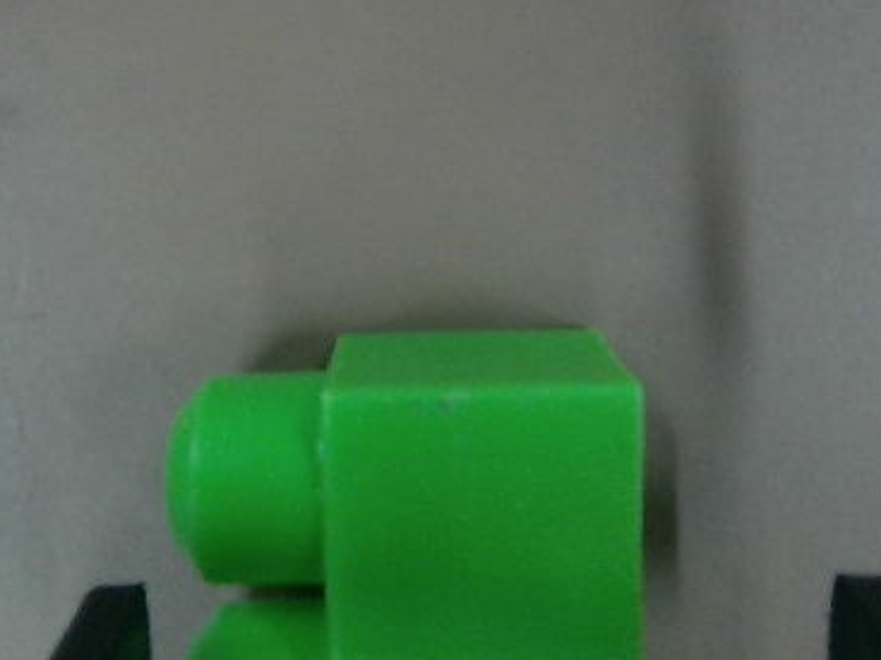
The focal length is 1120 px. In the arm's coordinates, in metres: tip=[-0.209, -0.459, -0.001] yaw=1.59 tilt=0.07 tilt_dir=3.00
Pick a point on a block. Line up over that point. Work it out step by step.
Block: at (469, 553)
Spot straight below the gripper: (483, 605)
Gap right in the picture ~ -0.004 m
Gap up in the picture ~ 0.018 m
Picture right, in the arm's axes = (cos(yaw), sin(yaw)) = (cos(1.59), sin(1.59)) = (-0.019, 1.000)
Picture up, in the arm's axes = (-sin(yaw), cos(yaw)) = (-1.000, -0.019)
Move = gap right * picture right + gap up * picture up = -0.004 * (-0.019, 1.000) + 0.018 * (-1.000, -0.019) = (-0.018, -0.004) m
Goal = tip + move = (-0.209, -0.459) + (-0.018, -0.004) = (-0.227, -0.463) m
Distance to move = sqrt((-0.018)**2 + (-0.004)**2) = 0.018 m
Already lined up (within 0.02 m)? 0.018 < 0.02, so yes
